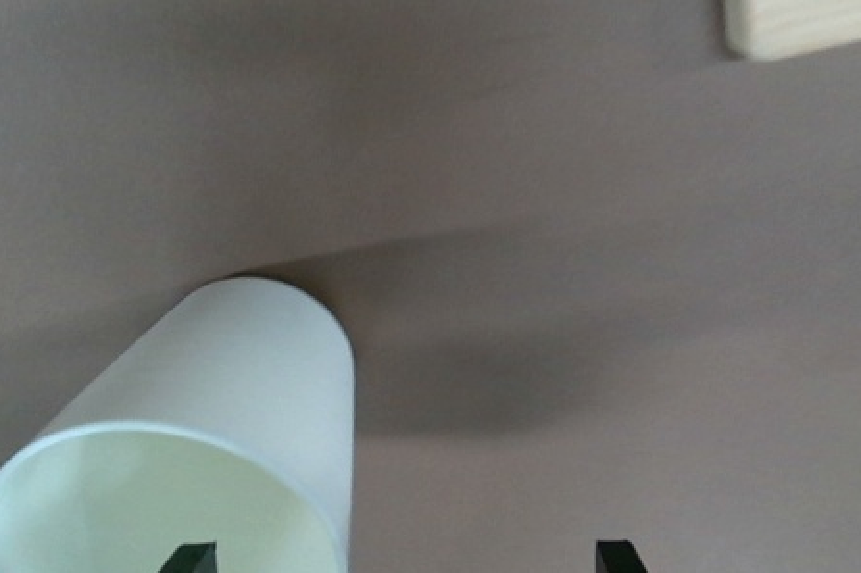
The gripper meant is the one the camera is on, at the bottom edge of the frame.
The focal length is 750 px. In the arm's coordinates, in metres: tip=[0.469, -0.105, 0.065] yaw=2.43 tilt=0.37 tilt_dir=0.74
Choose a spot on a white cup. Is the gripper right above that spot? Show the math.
White cup: at (212, 437)
Going straight down, the gripper lands at: (425, 382)
Gap right in the picture ≈ -0.033 m
Gap up in the picture ≈ 0.041 m (measured in the arm's xy plane; from this camera angle, the point appears below the landing spot)
Picture right, in the arm's axes = (cos(yaw), sin(yaw)) = (cos(2.43), sin(2.43)) = (-0.757, 0.653)
Picture up, in the arm's axes = (-sin(yaw), cos(yaw)) = (-0.653, -0.757)
Move = gap right · picture right + gap up · picture up = -0.033 · (-0.757, 0.653) + 0.041 · (-0.653, -0.757) = (-0.002, -0.053) m
Goal = tip + move = (0.469, -0.105) + (-0.002, -0.053) = (0.467, -0.158) m
Length of the move = √((-0.002)² + (-0.053)²) = 0.053 m
Lined up (within 0.02 m)? 0.053 ≥ 0.02, so no
